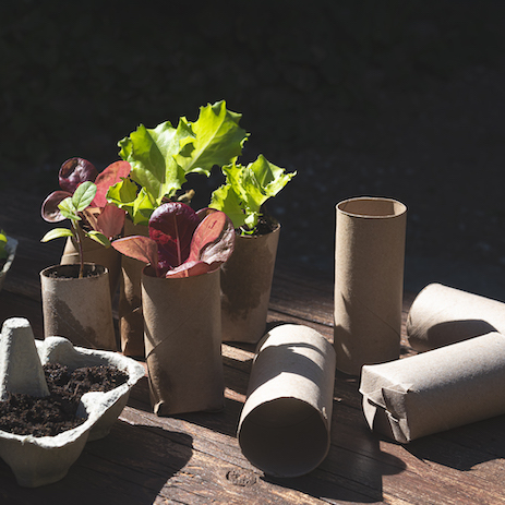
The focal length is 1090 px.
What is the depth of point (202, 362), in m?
0.60
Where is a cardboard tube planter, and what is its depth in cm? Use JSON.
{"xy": [368, 283], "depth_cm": 63.2}
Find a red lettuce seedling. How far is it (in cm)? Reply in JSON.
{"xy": [181, 241], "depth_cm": 59.5}
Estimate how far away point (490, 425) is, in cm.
60.2
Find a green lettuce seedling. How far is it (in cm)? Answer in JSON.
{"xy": [175, 157], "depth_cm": 63.3}
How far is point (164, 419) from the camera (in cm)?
60.6
